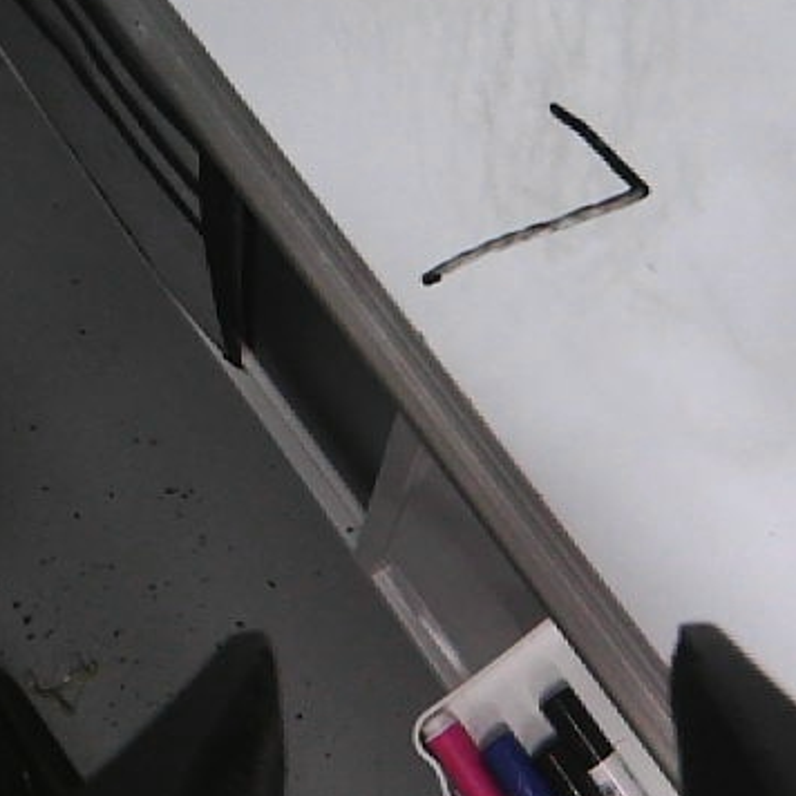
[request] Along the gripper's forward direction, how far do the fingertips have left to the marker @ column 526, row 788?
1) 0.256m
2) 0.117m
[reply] 1)
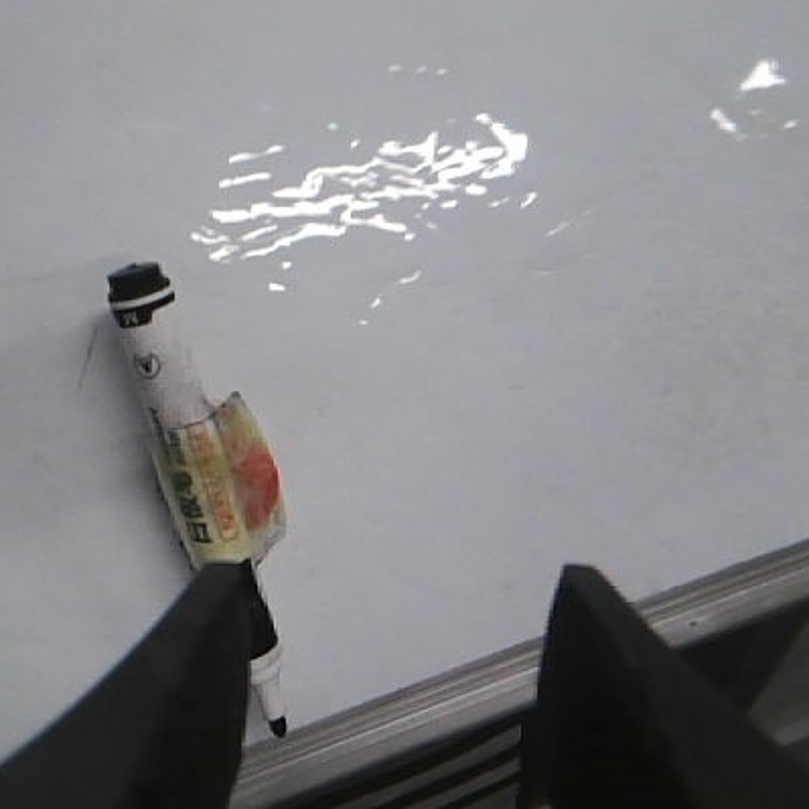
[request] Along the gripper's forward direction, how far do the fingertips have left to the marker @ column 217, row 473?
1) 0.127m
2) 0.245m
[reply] 1)
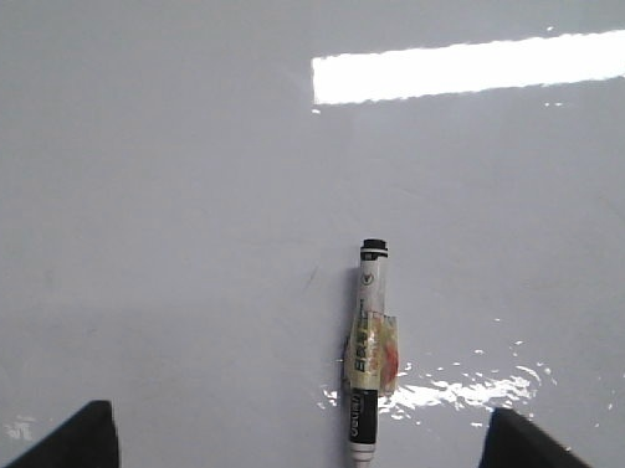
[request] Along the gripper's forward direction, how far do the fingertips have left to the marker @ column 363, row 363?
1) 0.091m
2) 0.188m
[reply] 2)
